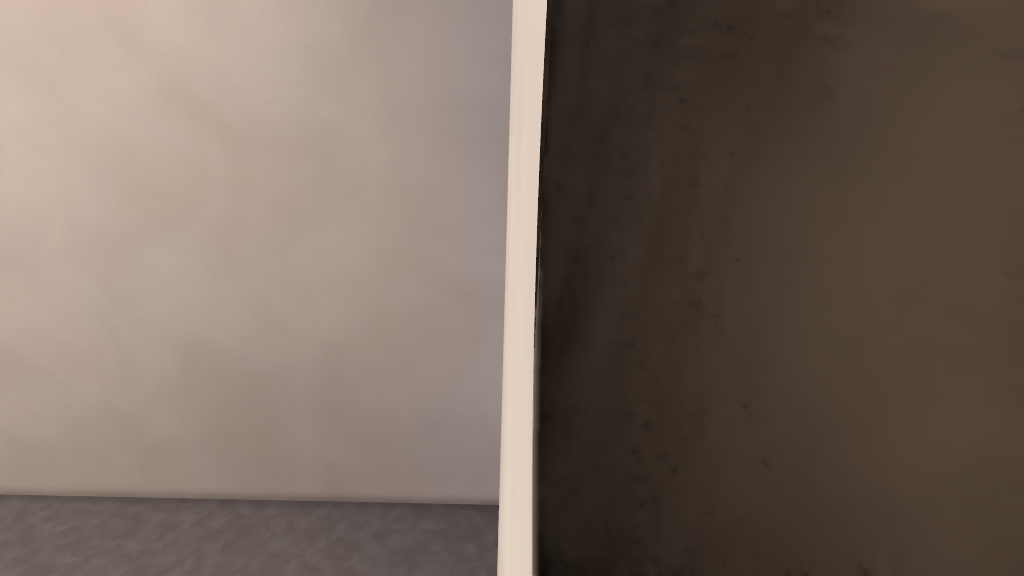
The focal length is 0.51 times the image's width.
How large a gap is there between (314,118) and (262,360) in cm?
64.8

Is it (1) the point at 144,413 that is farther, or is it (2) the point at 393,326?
(1) the point at 144,413

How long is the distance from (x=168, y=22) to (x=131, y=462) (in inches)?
46.95

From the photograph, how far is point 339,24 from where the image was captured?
3.679ft

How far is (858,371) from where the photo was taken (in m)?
0.08

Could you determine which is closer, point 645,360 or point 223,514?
point 645,360

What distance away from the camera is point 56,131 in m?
1.20

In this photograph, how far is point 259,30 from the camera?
1.12 metres

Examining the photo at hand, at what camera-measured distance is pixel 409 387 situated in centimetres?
144.9

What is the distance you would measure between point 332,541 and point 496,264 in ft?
2.89

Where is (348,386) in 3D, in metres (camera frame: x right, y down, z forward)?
(-0.440, 0.265, 1.448)

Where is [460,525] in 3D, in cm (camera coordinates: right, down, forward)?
(-14.6, 67.3, 152.5)

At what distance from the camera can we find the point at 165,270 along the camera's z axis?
132.2cm

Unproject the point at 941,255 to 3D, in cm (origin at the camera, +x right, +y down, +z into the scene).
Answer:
(5.0, -0.4, 6.3)

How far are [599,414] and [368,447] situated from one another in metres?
1.38

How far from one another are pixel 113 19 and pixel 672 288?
1409 mm

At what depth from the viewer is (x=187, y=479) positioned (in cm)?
156.2

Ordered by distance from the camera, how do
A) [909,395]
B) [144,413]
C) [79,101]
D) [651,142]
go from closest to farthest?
[909,395] → [651,142] → [79,101] → [144,413]

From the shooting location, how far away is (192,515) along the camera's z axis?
1.53 metres

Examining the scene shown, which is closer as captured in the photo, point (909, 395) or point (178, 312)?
point (909, 395)

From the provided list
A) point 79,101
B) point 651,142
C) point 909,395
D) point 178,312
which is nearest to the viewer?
point 909,395

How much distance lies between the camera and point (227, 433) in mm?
1503

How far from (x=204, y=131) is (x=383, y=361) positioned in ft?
2.23
